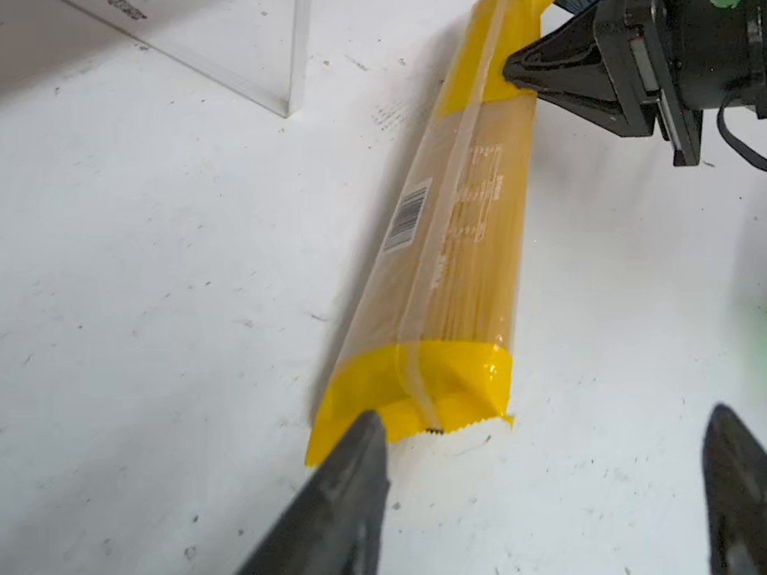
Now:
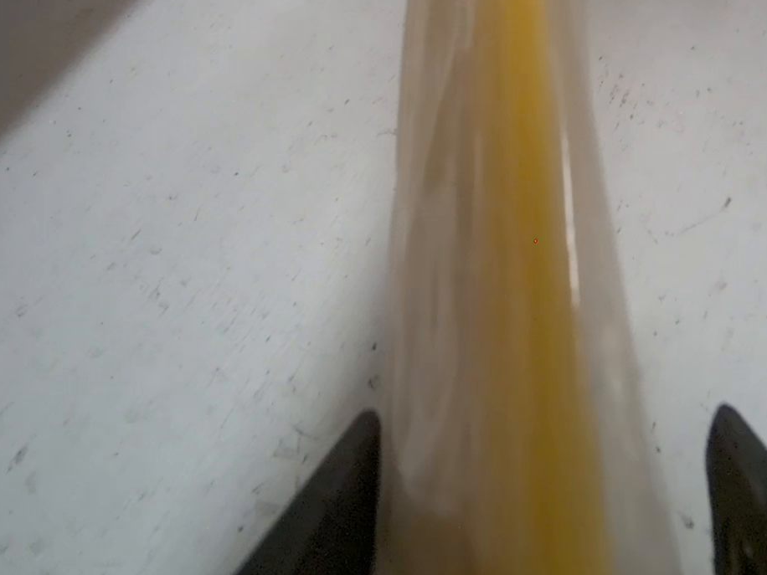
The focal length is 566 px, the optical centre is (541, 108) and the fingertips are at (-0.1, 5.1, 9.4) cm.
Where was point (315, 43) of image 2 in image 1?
[186, 217]
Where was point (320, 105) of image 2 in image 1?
[180, 279]
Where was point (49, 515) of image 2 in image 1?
out of view
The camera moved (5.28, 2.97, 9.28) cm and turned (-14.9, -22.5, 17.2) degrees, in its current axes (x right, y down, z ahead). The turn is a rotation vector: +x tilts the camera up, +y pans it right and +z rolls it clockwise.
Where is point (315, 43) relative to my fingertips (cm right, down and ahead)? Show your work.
Match in image 1: (186, 217)
Lens distortion: small
With the camera's turn undone = (186, 217) rotated by (14.9, 22.5, -17.2) degrees = (468, 118)
Shift in x = 468 - 315 = 153 px
Pixels from centre = 468 - 541 = -73 px
Depth = (focal length * move right - pixels from centre * move ahead) / shift = (566 * 5.28 - (-73) * 9.28) / 153 = (2988.48 - (-677.44)) / 153 = 3665.92 / 153 = 24.0 cm
Right of the camera ≈ -9.6 cm
Down from the camera ≈ -2.6 cm
Offset = (right, down, depth) - fingertips = (-9.6, -2.6, 24.0) - (-0.1, 5.1, 9.4) = (-9.5, -7.7, 14.6) cm
Would the fingertips close on that exact spot? no
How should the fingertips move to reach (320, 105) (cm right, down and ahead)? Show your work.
Match in image 1: (180, 279)
Lens distortion: small
With the camera's turn undone = (180, 279) rotated by (14.9, 22.5, -17.2) degrees = (482, 166)
Shift in x = 482 - 320 = 162 px
Pixels from centre = 482 - 541 = -59 px
Depth = (focal length * move right - pixels from centre * move ahead) / shift = (566 * 5.28 - (-59) * 9.28) / 162 = (2988.48 - (-547.52)) / 162 = 3536 / 162 = 21.8 cm
Right of the camera = (x - centre x) * depth / focal length = (320 - 541) * 21.8 / 566 = -8.5 cm
Down from the camera = (y - centre y) * depth / focal length = (105 - 108) * 21.8 / 566 = -0.1 cm
Offset = (right, down, depth) - fingertips = (-8.5, -0.1, 21.8) - (-0.1, 5.1, 9.4) = (-8.4, -5.2, 12.4) cm
Would the fingertips close on that exact spot? no
